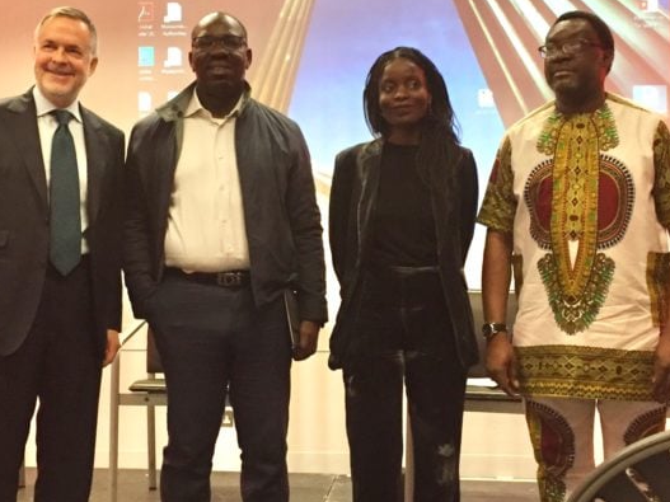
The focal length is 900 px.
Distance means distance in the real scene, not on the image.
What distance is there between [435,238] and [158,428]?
2.60 meters

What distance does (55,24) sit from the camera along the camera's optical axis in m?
2.47

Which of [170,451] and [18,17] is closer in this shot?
[170,451]

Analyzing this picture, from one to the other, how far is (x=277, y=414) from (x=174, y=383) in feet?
0.99

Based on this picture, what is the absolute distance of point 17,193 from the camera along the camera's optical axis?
2.41m

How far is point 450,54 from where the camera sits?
453 cm

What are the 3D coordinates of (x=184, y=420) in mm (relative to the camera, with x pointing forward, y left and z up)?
(2497, 415, -467)

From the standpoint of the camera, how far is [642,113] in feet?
7.42

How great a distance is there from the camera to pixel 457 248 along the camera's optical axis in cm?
247

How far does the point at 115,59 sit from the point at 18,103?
2.30 m

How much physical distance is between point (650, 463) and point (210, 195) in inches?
63.7

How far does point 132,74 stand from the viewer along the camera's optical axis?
467 cm

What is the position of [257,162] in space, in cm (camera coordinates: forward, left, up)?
(257, 22, 25)

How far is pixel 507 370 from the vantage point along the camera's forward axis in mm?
2345

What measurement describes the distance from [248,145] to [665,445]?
5.47ft

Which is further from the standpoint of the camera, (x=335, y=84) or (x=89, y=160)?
(x=335, y=84)

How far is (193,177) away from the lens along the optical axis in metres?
2.57

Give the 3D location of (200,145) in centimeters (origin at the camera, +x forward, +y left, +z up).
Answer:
(259, 39, 30)

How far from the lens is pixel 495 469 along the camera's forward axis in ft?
14.7

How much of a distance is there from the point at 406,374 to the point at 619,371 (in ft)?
1.87

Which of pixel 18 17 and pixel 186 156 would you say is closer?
pixel 186 156
